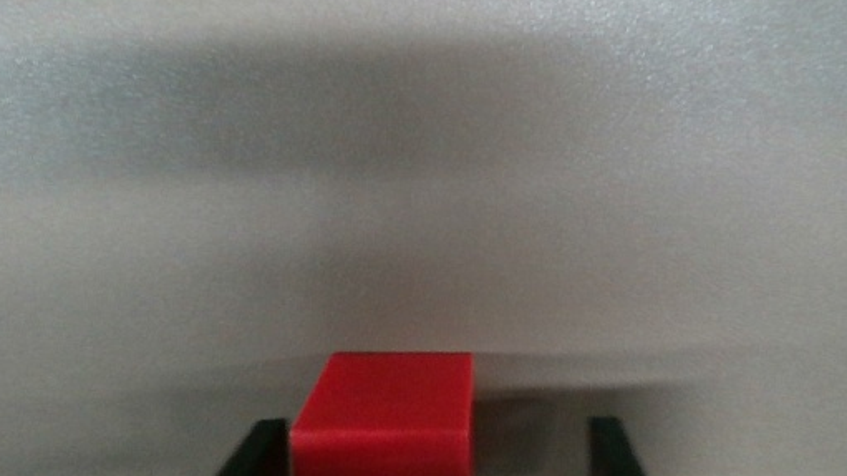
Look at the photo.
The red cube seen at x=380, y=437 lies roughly 0.044 m from the fingertips.
